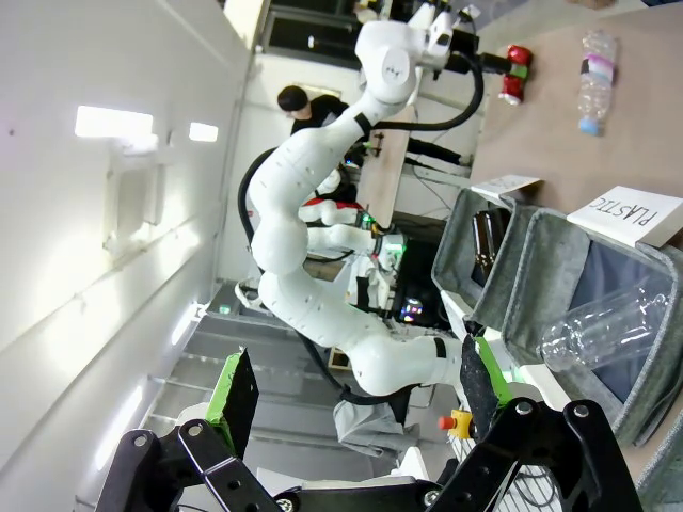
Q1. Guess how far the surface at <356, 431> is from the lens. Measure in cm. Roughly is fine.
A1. ~240 cm

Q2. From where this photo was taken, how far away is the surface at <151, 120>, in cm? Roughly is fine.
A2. ~270 cm

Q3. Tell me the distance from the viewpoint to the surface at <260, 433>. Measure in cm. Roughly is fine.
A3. ~339 cm

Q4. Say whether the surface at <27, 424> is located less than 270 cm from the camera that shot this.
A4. yes

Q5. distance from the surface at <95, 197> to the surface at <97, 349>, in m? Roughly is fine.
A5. ~1.03 m

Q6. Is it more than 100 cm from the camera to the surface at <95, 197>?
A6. yes

